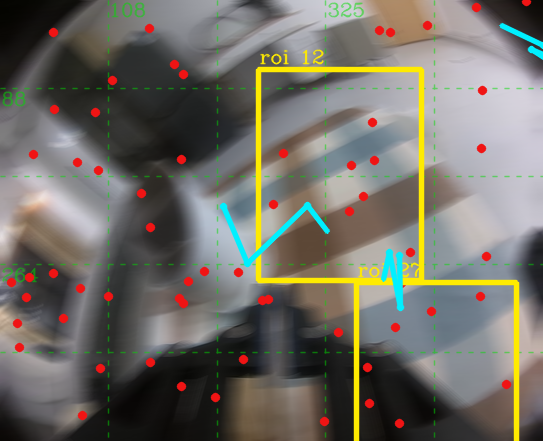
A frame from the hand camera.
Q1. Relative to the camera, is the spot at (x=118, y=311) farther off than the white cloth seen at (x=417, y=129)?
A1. yes

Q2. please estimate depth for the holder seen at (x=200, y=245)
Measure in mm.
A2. ~179mm

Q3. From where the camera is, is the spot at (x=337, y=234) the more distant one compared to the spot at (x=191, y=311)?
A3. no

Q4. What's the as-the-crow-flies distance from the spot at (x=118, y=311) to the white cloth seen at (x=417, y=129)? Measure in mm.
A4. ~1199mm

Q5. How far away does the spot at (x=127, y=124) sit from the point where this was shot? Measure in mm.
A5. ~1379mm

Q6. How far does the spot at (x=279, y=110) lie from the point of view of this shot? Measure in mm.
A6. ~1538mm

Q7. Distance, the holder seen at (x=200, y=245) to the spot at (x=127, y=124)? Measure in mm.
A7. ~2079mm

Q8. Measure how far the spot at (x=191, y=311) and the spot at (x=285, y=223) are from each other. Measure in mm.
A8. ~207mm

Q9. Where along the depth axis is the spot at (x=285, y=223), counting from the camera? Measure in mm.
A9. ~288mm

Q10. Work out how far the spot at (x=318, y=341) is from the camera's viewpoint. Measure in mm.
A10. ~70mm

